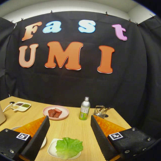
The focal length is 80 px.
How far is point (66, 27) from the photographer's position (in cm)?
74.5

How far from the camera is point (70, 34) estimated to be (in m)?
0.753

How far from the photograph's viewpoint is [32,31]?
0.753m

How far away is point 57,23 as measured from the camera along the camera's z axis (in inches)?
29.21

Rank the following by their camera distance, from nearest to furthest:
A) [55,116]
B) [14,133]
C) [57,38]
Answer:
[14,133]
[55,116]
[57,38]

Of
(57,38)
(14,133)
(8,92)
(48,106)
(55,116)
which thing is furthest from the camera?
(8,92)

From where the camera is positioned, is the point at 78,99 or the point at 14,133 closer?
the point at 14,133

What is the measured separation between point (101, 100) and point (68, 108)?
14.24 inches

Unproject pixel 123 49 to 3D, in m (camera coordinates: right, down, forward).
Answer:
(0.493, -0.399, 0.765)

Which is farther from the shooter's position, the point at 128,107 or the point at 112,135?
the point at 128,107

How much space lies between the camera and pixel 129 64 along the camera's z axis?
0.777m

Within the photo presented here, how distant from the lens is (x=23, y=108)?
502 millimetres

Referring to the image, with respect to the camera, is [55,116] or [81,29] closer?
[55,116]

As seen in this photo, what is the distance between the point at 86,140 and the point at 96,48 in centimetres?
86.3

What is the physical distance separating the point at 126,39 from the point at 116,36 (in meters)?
0.141

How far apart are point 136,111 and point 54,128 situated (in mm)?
1001

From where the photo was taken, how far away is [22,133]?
5.6 cm

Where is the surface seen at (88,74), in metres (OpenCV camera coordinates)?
(0.084, -0.064, 0.794)

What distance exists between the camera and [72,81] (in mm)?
804

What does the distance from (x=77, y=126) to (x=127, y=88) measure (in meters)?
0.687

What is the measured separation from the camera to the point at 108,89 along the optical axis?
809mm

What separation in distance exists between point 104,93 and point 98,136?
76.1 centimetres

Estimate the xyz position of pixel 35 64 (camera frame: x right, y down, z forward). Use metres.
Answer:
(-0.484, -0.212, 0.794)
